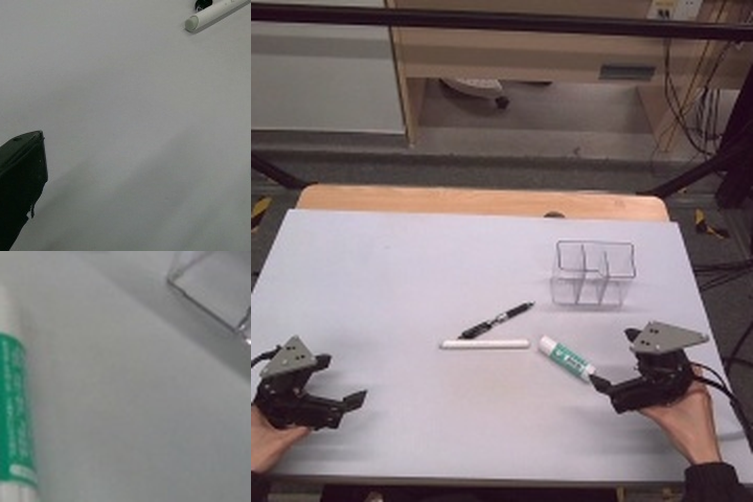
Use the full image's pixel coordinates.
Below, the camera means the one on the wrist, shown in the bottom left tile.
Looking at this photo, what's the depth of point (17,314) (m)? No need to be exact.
The camera is 0.18 metres from point (17,314).
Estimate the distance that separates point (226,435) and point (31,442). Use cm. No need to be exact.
My estimate is 8 centimetres.
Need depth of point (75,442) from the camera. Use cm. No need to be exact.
Depth: 18 centimetres.
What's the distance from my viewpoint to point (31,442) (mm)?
Its depth is about 154 millimetres.
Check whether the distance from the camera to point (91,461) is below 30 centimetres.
Yes
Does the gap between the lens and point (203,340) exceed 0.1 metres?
Yes
